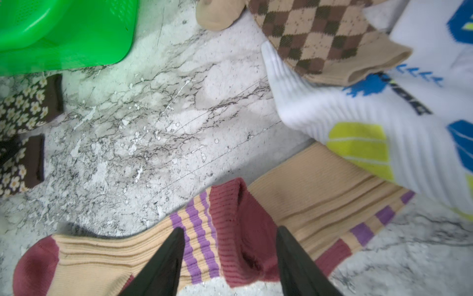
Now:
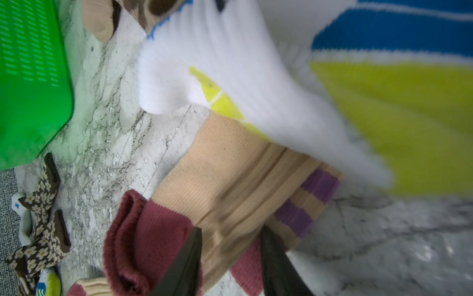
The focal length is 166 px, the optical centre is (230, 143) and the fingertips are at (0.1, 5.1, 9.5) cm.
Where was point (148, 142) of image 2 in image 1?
[226, 128]
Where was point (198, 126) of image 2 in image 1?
[287, 136]
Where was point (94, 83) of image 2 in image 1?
[173, 50]
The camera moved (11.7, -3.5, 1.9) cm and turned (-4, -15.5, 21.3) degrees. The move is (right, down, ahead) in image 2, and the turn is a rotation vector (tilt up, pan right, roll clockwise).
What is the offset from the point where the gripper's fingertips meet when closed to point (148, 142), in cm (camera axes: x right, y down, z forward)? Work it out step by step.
Match in image 1: (226, 128)
Lens distortion: small
Corrected for the turn = (226, 128) rotated by (4, 15.5, -21.3) degrees = (263, 110)
Disparity in x = 263 − 148 = 115 px
Pixels from centre = 263 − 230 = 33 px
Depth = (focal length × move right − pixels from centre × move ahead) ÷ disparity = (166 × 11.7 − 33 × 1.9) ÷ 115 = (1942.2 − 62.7) ÷ 115 = 1879.5 ÷ 115 = 16.3 cm
Right of the camera = (x − centre x) × depth ÷ focal length = (148 − 230) × 16.3 ÷ 166 = -8.1 cm
Down from the camera = (y − centre y) × depth ÷ focal length = (142 − 143) × 16.3 ÷ 166 = -0.1 cm
Offset = (right, down, depth) − fingertips = (-8.1, -0.1, 16.3) − (0.1, 5.1, 9.5) = (-8.2, -5.2, 6.8) cm
Between the fingers? no
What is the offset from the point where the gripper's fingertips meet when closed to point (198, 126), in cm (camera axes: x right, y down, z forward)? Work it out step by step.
Match in image 1: (287, 136)
Lens distortion: small
Corrected for the turn = (287, 136) rotated by (4, 15.5, -21.3) degrees = (333, 90)
Disparity in x = 333 − 198 = 135 px
Pixels from centre = 333 − 230 = 103 px
Depth = (focal length × move right − pixels from centre × move ahead) ÷ disparity = (166 × 11.7 − 103 × 1.9) ÷ 135 = (1942.2 − 195.7) ÷ 135 = 1746.5 ÷ 135 = 12.9 cm
Right of the camera = (x − centre x) × depth ÷ focal length = (198 − 230) × 12.9 ÷ 166 = -2.5 cm
Down from the camera = (y − centre y) × depth ÷ focal length = (126 − 143) × 12.9 ÷ 166 = -1.3 cm
Offset = (right, down, depth) − fingertips = (-2.5, -1.3, 12.9) − (0.1, 5.1, 9.5) = (-2.6, -6.4, 3.4) cm
Between the fingers? no
